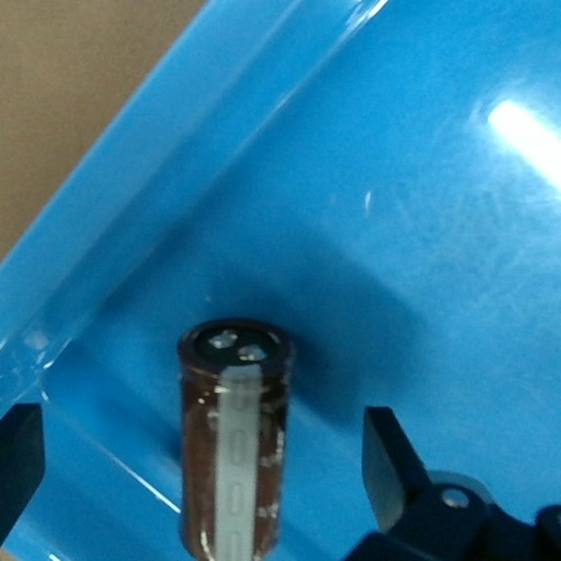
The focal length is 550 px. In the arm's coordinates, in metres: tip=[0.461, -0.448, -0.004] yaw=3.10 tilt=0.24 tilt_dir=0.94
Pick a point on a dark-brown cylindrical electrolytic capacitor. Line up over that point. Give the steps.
Dark-brown cylindrical electrolytic capacitor: pixel (233, 436)
Going straight down, the gripper lands at: (203, 436)
Gap right in the image ≈ 0.013 m
Gap up in the image ≈ 0.020 m
Image right, in the arm's axes = (cos(yaw), sin(yaw)) = (cos(3.10), sin(3.10)) = (-0.999, 0.042)
Image up, in the arm's axes = (-sin(yaw), cos(yaw)) = (-0.042, -0.999)
Move = gap right · image right + gap up · image up = 0.013 · (-0.999, 0.042) + 0.020 · (-0.042, -0.999) = (-0.014, -0.019) m
Goal = tip + move = (0.461, -0.448) + (-0.014, -0.019) = (0.447, -0.467) m
Length of the move = √((-0.014)² + (-0.019)²) = 0.024 m
Lined up already (within 0.02 m)? 0.024 ≥ 0.02, so no
